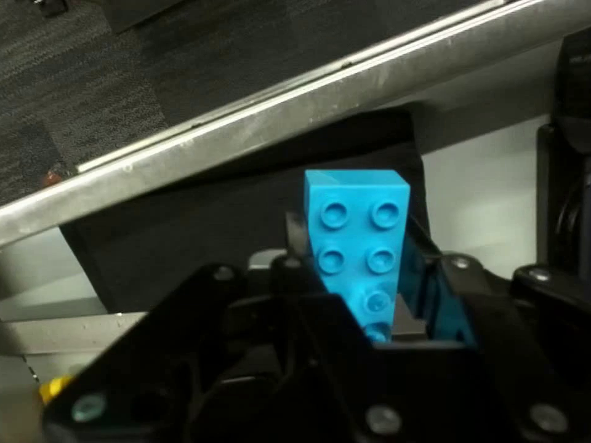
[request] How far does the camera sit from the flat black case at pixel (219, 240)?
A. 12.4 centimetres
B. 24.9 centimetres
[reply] B. 24.9 centimetres
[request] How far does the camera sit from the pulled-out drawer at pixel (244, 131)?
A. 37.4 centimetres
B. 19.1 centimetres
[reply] B. 19.1 centimetres
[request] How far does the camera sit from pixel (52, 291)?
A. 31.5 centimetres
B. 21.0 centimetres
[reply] A. 31.5 centimetres
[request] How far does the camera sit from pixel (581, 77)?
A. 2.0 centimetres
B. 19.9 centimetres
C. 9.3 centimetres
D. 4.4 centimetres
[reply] B. 19.9 centimetres
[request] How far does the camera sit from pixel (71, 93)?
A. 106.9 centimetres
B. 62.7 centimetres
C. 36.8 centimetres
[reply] A. 106.9 centimetres
